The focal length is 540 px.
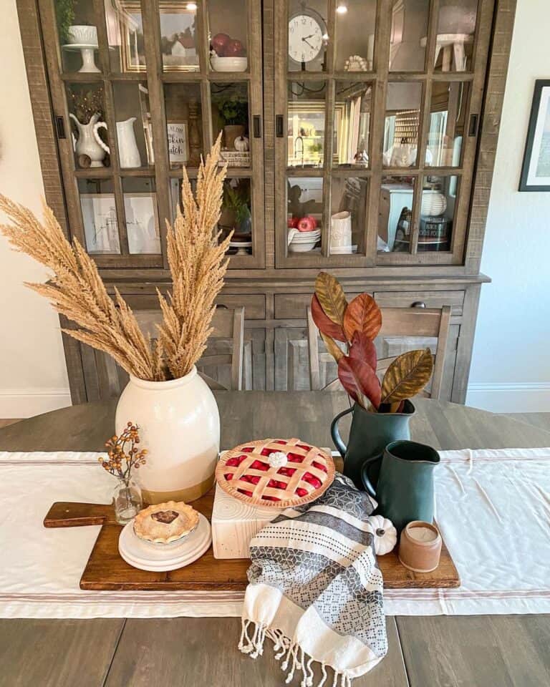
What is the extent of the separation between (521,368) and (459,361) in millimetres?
761

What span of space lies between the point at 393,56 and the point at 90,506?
2.00 m

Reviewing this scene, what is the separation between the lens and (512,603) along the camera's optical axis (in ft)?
2.76

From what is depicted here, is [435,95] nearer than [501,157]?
Yes

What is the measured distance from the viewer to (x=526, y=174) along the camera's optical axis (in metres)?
2.61

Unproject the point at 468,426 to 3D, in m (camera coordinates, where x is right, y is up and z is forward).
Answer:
(0.49, -0.21, 1.37)

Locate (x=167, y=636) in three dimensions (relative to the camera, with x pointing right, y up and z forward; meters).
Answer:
(-0.16, -0.43, 0.79)

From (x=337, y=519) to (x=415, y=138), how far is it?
184 cm

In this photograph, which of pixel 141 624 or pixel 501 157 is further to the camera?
pixel 501 157

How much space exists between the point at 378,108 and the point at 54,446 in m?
1.75

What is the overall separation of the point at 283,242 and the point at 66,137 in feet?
3.18

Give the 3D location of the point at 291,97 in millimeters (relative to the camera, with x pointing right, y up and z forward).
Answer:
(65, 991, 2174)

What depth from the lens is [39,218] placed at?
252cm

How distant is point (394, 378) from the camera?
0.95 meters

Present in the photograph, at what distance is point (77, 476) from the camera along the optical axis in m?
1.17

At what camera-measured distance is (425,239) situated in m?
2.37

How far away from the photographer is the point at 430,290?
2354mm

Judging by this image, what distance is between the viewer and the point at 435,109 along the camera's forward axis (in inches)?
86.9

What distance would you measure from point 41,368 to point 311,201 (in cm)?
172

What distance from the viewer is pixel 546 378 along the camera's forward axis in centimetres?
299

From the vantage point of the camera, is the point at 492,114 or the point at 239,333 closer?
the point at 239,333

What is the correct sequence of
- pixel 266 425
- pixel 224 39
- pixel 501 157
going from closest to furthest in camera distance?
pixel 266 425 → pixel 224 39 → pixel 501 157

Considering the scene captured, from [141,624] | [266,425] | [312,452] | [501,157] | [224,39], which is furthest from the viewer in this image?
[501,157]
